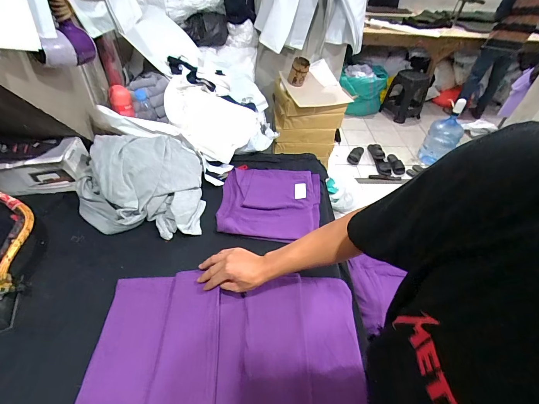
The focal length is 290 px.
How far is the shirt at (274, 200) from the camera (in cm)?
86.9
